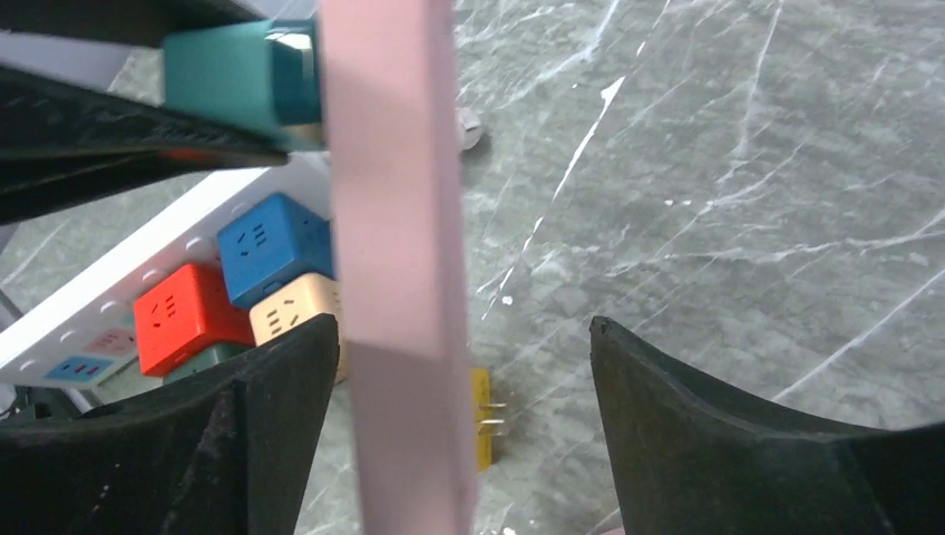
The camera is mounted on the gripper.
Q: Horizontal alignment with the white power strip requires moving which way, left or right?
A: left
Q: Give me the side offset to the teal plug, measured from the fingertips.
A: left by 5.4 centimeters
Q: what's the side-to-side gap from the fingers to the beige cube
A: left by 10.8 centimeters
